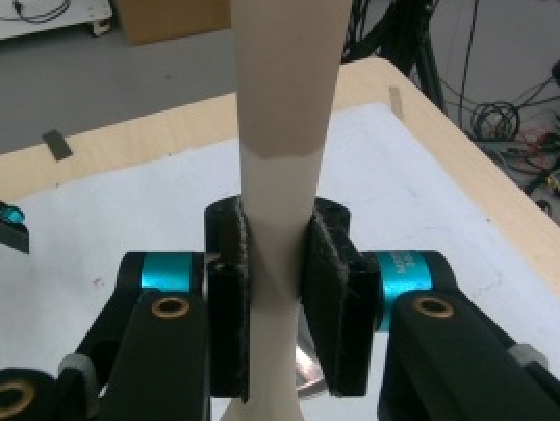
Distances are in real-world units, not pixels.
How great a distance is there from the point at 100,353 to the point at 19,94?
72.12 inches

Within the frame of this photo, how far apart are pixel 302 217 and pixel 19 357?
34.6 centimetres

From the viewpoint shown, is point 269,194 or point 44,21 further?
point 44,21

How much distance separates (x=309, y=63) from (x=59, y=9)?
6.975 feet

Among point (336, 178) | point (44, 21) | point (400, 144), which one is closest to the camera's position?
point (336, 178)

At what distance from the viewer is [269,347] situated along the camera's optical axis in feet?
0.367

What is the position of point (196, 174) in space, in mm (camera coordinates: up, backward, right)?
(39, -474, -89)

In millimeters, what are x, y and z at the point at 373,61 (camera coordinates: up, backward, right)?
(206, -648, 127)

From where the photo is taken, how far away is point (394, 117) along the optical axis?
54.5 cm

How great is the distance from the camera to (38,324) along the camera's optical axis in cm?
35.8

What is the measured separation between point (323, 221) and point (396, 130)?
0.462m

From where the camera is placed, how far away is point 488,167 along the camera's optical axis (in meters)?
0.527

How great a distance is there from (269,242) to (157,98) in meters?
1.620

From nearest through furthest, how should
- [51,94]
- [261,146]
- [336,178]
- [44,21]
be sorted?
[261,146] < [336,178] < [51,94] < [44,21]

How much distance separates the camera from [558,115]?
1.648m

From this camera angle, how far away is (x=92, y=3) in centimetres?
183.8

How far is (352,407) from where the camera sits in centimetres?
33.5

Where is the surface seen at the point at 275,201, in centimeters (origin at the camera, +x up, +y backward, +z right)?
(0.2, -8.8, -0.1)

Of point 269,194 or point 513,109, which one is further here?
point 513,109

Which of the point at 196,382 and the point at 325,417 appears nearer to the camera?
the point at 196,382

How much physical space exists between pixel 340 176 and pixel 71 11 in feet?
5.849

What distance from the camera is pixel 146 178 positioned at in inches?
18.43

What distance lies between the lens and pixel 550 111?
1.661 metres
